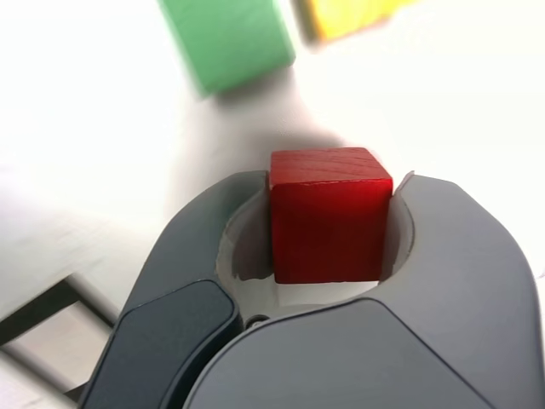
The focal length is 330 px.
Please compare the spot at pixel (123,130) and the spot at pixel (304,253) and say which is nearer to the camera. Closer: the spot at pixel (304,253)
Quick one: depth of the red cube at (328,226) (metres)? 0.110 m from the camera.
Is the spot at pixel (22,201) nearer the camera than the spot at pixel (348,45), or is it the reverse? The spot at pixel (348,45), by the look of it.
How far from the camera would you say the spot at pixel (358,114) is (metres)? The depth is 0.172 m.
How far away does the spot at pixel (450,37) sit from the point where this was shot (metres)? Estimated at 0.156 m.
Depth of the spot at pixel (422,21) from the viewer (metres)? Estimated at 0.153 m.
